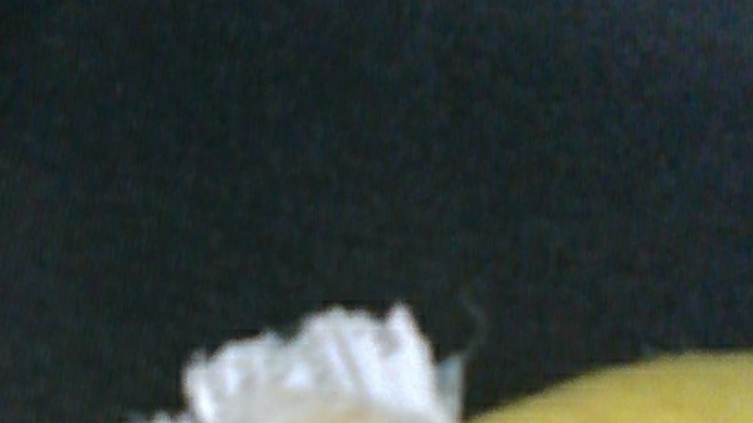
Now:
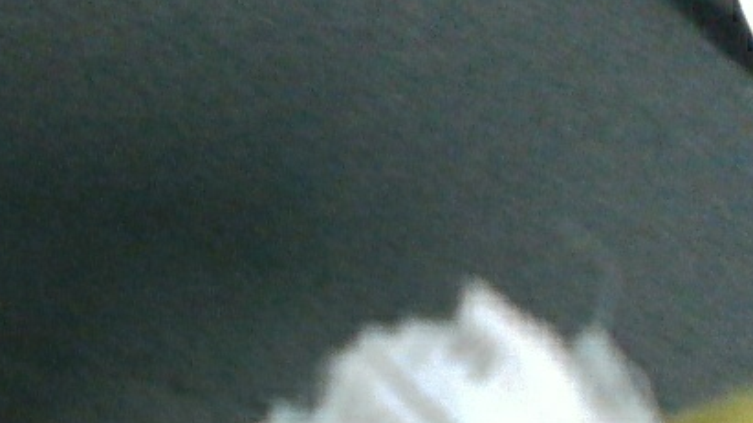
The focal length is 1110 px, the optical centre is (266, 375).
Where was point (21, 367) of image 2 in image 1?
out of view
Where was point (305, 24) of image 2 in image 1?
out of view
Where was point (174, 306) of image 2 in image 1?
out of view
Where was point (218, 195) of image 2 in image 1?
out of view
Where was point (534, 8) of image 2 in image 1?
out of view
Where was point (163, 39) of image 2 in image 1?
out of view
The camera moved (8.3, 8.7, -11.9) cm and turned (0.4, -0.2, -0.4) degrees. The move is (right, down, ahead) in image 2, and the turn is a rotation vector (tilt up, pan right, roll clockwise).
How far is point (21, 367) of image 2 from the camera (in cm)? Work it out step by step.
Same point in image 1: out of view, so can't triangulate
Depth by eye ≈ 21.2 cm
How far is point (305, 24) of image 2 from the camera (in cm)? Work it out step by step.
Same point in image 1: out of view, so can't triangulate
Depth by eye ≈ 21.1 cm
